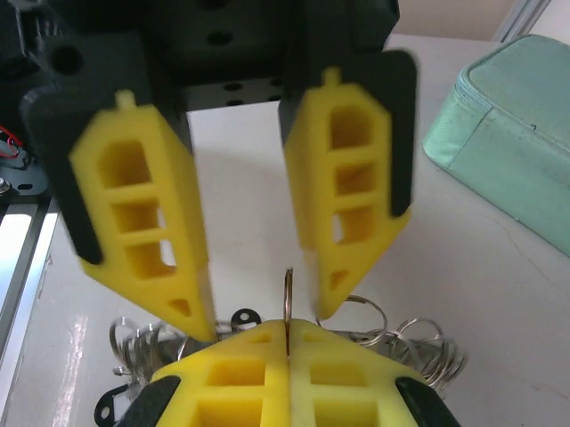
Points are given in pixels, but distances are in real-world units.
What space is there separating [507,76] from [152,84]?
15.65 inches

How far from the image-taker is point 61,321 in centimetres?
23.4

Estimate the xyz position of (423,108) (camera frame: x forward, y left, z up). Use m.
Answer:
(0.462, -0.186, 0.139)

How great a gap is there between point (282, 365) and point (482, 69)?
1.299 feet

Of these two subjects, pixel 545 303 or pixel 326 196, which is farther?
pixel 545 303

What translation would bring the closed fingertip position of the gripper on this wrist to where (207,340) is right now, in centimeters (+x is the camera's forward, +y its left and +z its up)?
(-0.2, 2.1, 0.0)

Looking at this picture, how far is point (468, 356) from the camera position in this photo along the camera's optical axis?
0.854 ft

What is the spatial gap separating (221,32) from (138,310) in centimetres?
21.6

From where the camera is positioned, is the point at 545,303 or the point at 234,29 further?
the point at 545,303

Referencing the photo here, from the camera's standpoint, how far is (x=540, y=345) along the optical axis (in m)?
0.275

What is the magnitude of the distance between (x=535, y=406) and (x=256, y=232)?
24.1 centimetres

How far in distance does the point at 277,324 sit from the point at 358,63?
0.210 feet

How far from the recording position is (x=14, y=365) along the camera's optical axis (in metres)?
0.214

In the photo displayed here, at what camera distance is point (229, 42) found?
0.290 feet

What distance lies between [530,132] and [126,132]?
35.3 cm

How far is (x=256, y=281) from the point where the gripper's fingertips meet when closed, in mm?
182

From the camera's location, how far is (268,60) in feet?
0.332

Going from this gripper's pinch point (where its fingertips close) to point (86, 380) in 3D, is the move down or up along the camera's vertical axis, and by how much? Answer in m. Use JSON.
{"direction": "down", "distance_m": 0.070}

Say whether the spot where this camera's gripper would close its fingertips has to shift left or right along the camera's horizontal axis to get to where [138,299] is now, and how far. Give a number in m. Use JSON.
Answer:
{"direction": "left", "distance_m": 0.036}

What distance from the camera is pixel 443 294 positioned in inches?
11.47

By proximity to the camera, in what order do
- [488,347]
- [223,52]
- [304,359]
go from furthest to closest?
1. [488,347]
2. [223,52]
3. [304,359]

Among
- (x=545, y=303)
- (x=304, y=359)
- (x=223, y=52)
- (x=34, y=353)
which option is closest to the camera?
(x=304, y=359)

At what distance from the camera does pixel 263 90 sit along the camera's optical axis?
0.386 feet

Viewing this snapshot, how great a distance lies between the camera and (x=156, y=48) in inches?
3.35

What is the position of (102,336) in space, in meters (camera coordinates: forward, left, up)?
(0.231, 0.120, -0.082)

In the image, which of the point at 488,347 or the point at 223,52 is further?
the point at 488,347

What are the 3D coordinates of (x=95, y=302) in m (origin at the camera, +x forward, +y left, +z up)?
(0.245, 0.132, -0.063)
